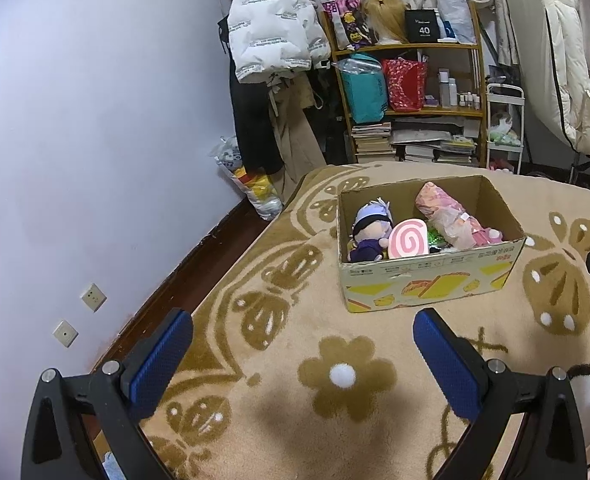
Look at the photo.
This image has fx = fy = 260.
**Question:** The surface at [433, 143] and the surface at [438, 35]: which one is nearer to the camera? Return JSON.
**Answer:** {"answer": "surface at [438, 35]"}

**Question:** Is the surface at [346, 314] further back in the scene than the surface at [438, 431]? Return JSON.
**Answer:** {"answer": true}

**Question:** Who is nearer to the camera, the surface at [223, 436] or the surface at [251, 340]? Return JSON.
**Answer:** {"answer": "surface at [223, 436]"}

**Question:** What's the z-distance of the surface at [276, 330] from the camera? Answer in metres. Return JSON.
**Answer:** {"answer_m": 0.369}

**Question:** Give me the direct distance from the surface at [251, 340] to the surface at [223, 436]. Answer in metres. Return JSON.
**Answer:** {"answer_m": 0.157}

**Question:** Give me the direct distance from the surface at [433, 143] to the surface at [438, 431]. Answer in metres. Return JSON.
**Answer:** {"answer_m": 1.240}

**Question:** Find the distance between the surface at [346, 314] and the surface at [438, 35]. Answer in metres. Return JSON.
**Answer:** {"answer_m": 1.193}

